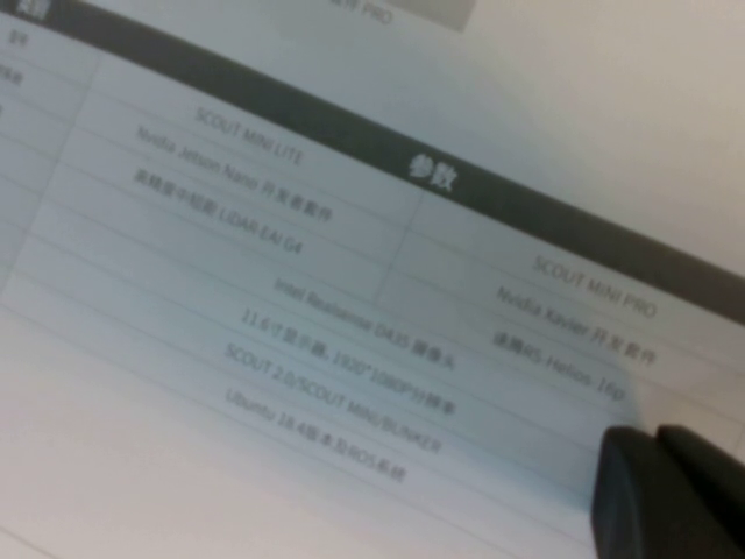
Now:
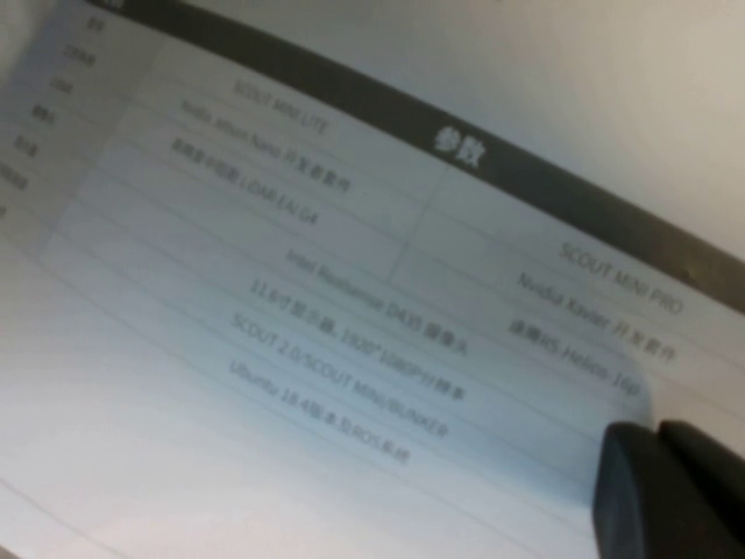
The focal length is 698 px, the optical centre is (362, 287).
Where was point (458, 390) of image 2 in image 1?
[448, 404]
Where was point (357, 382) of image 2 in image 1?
[351, 402]
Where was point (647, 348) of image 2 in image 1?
[627, 353]
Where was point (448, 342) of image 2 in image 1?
[436, 358]
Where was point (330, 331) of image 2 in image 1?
[321, 354]
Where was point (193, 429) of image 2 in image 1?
[187, 453]
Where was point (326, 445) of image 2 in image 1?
[319, 463]
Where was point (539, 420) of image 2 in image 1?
[526, 429]
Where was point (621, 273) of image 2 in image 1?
[593, 281]
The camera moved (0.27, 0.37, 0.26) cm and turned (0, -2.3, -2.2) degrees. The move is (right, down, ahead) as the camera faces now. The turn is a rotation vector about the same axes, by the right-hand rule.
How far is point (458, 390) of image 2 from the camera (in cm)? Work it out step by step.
In image 1: (448, 404)
Lens distortion: small
With the camera's turn undone = (448, 404) rotated by (0, 2.3, 2.2) degrees = (472, 408)
Parallax in y = 408 - 390 = 18 px
Pixels from centre = 408 - 287 = 121 px
Depth = (focal length × move down - pixels from centre × move ahead) / parallax = (698 × 0.37 - 121 × 0.26) / 18 = (258.26 - 31.46) / 18 = 226.8 / 18 = 12.6 cm
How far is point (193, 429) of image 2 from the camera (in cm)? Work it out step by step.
In image 1: (187, 453)
Lens distortion: small
With the camera's turn undone = (187, 453) rotated by (0, 2.3, 2.2) degrees = (210, 445)
Parallax in x = 210 - 193 = 17 px
Pixels from centre = 210 - 362 = -152 px
Depth = (focal length × move right - pixels from centre × move ahead) / parallax = (698 × 0.27 - (-152) × 0.26) / 17 = (188.46 - (-39.52)) / 17 = 227.98 / 17 = 13.4 cm
